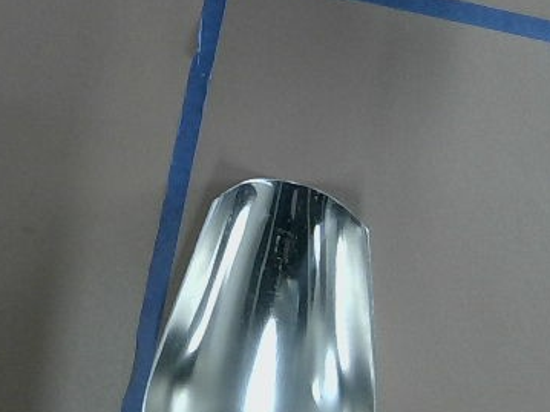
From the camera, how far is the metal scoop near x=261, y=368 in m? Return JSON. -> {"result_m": 0.324}
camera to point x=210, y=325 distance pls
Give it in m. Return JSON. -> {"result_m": 0.322}
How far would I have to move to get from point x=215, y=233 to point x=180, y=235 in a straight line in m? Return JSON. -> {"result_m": 0.017}
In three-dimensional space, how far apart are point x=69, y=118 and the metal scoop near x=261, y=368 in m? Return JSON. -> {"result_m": 0.142}
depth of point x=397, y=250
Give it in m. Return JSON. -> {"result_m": 0.348}
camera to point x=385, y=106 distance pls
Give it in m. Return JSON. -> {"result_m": 0.338}
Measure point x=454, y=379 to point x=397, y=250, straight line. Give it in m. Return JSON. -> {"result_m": 0.070}
